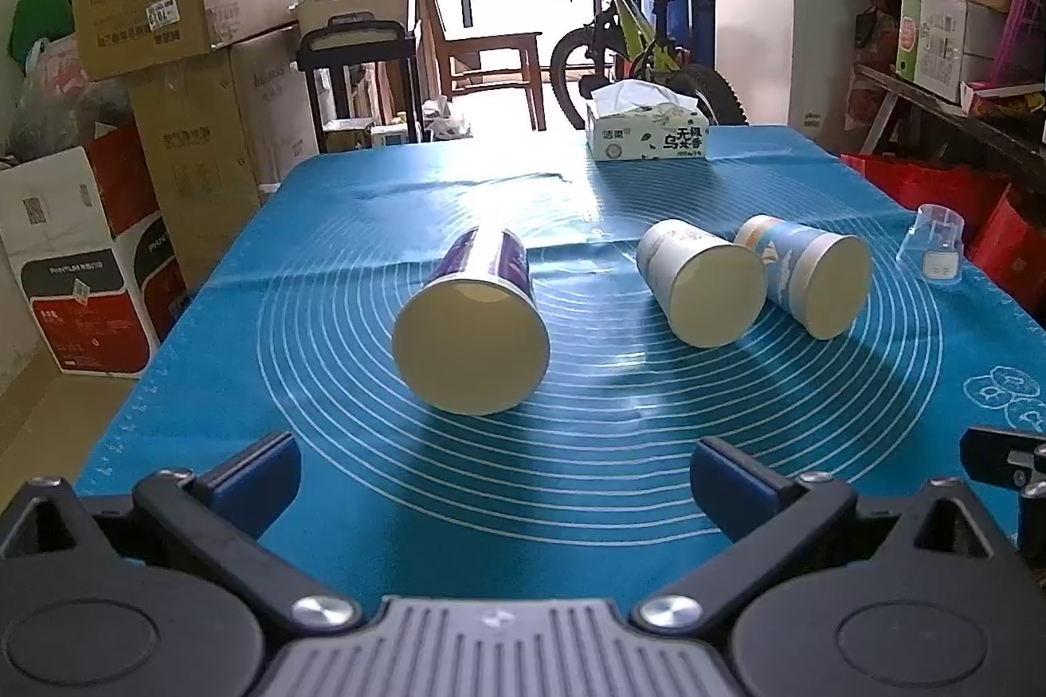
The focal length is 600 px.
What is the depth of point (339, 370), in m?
0.372
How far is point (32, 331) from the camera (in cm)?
107.0
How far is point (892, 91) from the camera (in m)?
1.086
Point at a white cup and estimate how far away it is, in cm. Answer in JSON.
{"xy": [708, 285], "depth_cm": 34.0}
